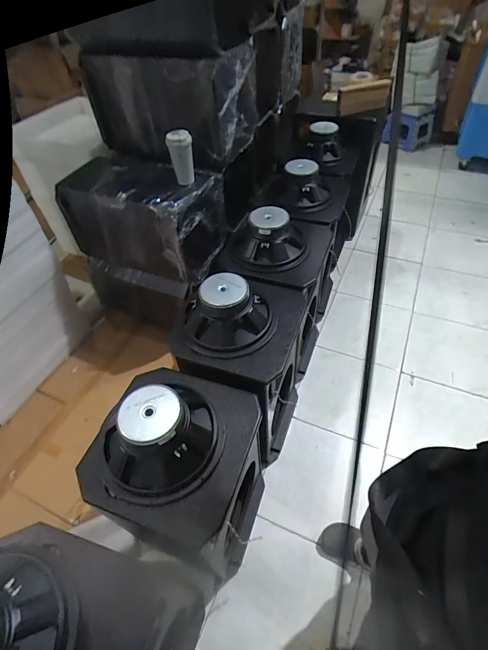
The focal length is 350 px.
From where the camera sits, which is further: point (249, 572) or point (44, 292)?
point (44, 292)

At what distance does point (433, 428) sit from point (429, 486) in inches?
46.93

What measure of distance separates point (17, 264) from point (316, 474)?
1.405 metres

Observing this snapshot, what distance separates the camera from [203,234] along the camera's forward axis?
1408mm

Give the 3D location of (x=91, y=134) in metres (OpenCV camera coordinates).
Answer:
(-0.638, -0.794, 1.477)

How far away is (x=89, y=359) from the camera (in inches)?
66.32

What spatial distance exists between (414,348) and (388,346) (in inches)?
4.77

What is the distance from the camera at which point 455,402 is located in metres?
1.469

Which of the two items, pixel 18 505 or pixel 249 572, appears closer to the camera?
pixel 249 572

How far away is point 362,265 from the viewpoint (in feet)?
6.605

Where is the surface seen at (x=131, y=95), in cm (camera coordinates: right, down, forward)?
(-41.4, -84.4, 130.1)

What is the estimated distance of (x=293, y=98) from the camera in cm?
191.5

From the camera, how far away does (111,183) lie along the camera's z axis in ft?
4.198

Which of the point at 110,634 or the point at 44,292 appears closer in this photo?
the point at 110,634

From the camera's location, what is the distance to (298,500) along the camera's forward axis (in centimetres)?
125.3

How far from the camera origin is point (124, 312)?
1805mm

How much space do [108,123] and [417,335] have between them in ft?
5.407

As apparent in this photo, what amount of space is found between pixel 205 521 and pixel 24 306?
123.4cm

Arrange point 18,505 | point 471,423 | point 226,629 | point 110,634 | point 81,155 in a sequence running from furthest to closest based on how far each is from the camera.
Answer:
point 81,155
point 471,423
point 18,505
point 226,629
point 110,634

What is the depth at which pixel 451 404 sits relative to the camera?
4.817 feet

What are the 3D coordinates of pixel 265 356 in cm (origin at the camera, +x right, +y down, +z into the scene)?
(5.8, 8.5, 95.0)

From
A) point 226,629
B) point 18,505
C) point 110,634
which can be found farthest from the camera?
point 18,505

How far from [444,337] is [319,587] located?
3.948 ft
